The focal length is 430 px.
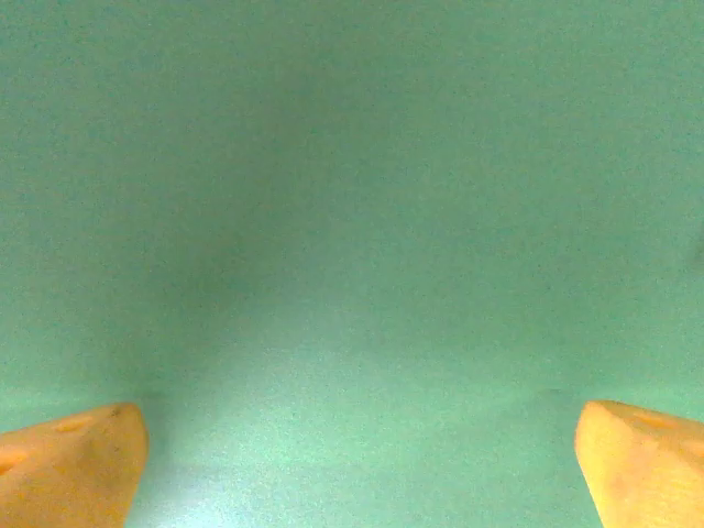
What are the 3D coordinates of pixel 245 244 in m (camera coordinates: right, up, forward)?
(-0.023, 0.004, 0.093)

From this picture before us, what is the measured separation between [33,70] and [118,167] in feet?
0.072

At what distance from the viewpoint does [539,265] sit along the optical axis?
94 mm

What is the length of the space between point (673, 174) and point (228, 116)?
0.089 m

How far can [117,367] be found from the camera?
0.336ft

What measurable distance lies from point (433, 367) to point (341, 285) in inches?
1.21

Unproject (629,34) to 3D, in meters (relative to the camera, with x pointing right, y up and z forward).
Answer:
(0.050, 0.041, 0.077)

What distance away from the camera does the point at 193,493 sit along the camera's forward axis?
116mm

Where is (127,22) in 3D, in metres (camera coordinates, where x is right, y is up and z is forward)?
(-0.041, 0.044, 0.077)

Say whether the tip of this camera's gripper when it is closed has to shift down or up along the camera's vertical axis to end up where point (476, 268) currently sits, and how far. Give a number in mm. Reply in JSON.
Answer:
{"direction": "up", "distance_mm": 34}

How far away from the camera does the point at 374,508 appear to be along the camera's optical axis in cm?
11.9

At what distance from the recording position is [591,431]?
0.088 metres

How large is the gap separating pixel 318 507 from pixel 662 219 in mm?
110

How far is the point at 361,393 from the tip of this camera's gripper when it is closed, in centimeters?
1.3

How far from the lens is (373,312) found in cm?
9.8

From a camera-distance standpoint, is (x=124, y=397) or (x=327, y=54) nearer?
(x=327, y=54)

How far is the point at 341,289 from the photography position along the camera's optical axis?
0.096 metres

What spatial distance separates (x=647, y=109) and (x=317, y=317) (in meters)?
0.078

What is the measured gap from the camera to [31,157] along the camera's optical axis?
0.283 feet

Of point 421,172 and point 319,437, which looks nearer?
point 421,172

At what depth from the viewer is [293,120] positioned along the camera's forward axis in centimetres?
8.4

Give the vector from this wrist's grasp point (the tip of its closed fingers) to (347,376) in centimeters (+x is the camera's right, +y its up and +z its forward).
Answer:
(-0.3, 0.8, 1.1)

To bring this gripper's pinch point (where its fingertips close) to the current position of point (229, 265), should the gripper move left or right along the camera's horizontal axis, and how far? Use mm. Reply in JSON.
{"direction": "left", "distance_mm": 28}

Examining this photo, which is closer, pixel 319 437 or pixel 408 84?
pixel 408 84

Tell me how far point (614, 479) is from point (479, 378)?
0.033 metres
